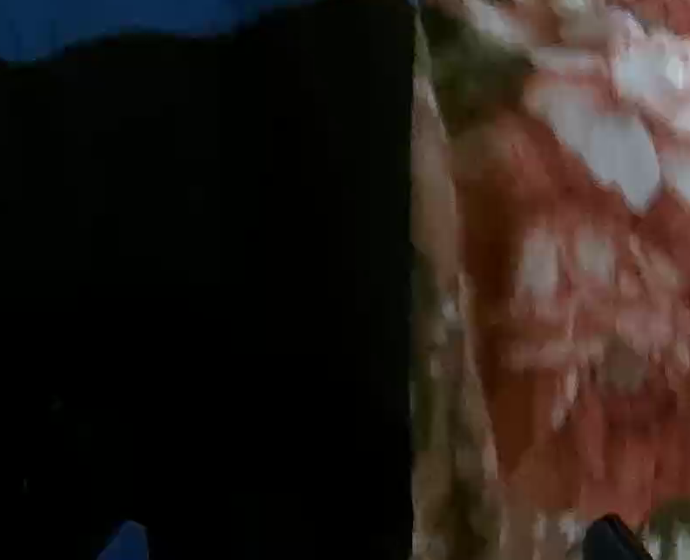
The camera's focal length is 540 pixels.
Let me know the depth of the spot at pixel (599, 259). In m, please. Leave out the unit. 0.175
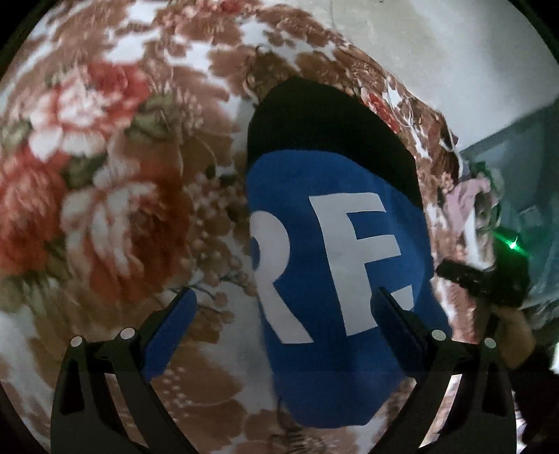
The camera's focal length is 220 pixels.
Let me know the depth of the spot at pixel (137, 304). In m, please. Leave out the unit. 0.133
